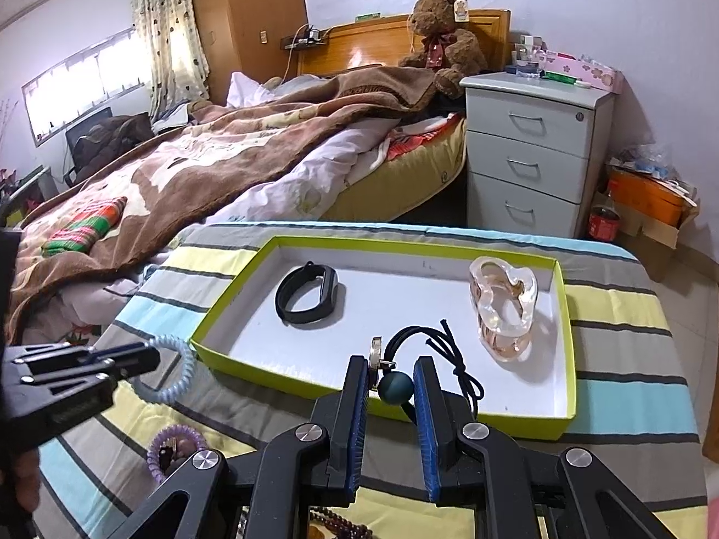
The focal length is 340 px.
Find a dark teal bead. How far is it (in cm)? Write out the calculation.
Position in the image: (394, 387)
Edge pixels: (395, 370), (395, 406)
Size in the image = 406 - 370 = 36 px
Real size: about 1.3 cm
Distance from the camera = focal length * real size / size in the image = 340 * 1.3 / 36 = 12.3 cm
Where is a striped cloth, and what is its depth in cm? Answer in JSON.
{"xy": [627, 310], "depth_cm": 25.0}
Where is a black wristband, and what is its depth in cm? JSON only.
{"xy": [308, 294], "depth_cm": 30.7}
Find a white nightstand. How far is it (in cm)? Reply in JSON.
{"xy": [533, 156], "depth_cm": 84.1}
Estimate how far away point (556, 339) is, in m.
0.237
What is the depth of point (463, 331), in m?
0.259
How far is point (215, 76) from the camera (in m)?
1.931
